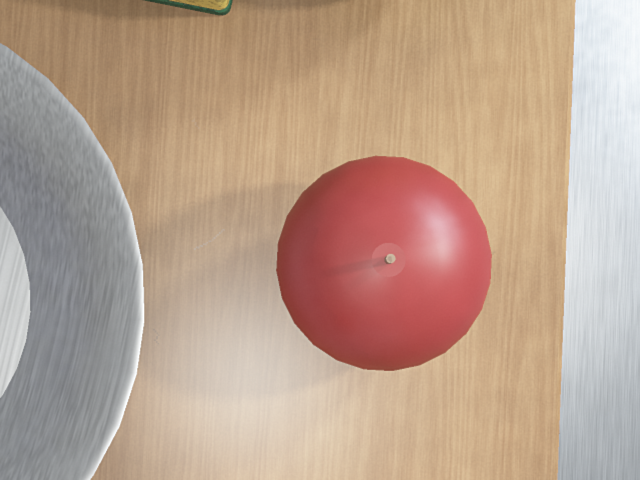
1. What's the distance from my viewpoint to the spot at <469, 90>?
about 13.1 in
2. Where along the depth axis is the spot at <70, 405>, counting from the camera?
about 12.4 in
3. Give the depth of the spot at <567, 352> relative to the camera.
about 49.5 in
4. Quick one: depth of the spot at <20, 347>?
about 12.9 in
